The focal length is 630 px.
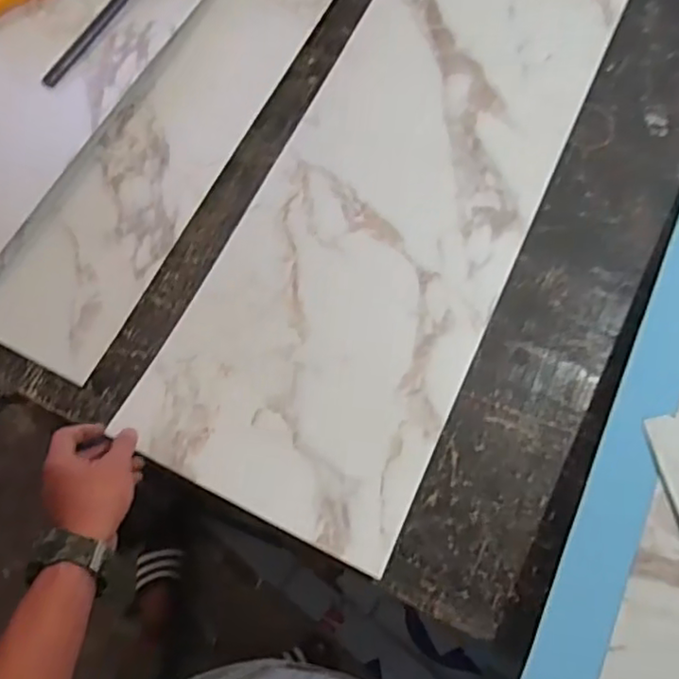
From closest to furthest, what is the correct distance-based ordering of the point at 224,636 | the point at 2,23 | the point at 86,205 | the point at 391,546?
the point at 391,546
the point at 86,205
the point at 2,23
the point at 224,636

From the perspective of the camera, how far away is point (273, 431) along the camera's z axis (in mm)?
642

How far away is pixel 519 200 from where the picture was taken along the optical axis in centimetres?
76.6

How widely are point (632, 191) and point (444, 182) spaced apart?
0.736 ft

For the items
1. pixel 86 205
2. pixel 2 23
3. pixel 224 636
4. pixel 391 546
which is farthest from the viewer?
pixel 224 636

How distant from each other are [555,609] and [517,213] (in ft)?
1.396

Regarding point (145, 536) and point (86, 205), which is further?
point (145, 536)

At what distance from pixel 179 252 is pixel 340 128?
0.849 ft

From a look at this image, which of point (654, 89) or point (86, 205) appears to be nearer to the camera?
point (86, 205)

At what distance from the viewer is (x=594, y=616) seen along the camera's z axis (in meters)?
0.583

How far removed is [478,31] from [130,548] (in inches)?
46.25

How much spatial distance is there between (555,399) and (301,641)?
893mm

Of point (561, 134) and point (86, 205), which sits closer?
point (86, 205)

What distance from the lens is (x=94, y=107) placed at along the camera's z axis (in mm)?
760

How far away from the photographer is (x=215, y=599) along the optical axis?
4.427ft

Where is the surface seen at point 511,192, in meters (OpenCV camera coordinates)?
(0.197, -0.171, 0.770)

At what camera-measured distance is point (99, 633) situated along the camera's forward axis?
1.270 metres

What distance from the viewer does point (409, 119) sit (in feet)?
2.649

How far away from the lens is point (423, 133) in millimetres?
802

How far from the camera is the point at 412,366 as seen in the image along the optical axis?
27.08 inches

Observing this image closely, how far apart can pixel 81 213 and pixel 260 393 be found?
0.988ft

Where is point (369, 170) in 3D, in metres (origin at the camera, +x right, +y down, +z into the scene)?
(0.032, -0.202, 0.772)

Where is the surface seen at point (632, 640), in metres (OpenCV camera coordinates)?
(0.258, 0.271, 0.590)
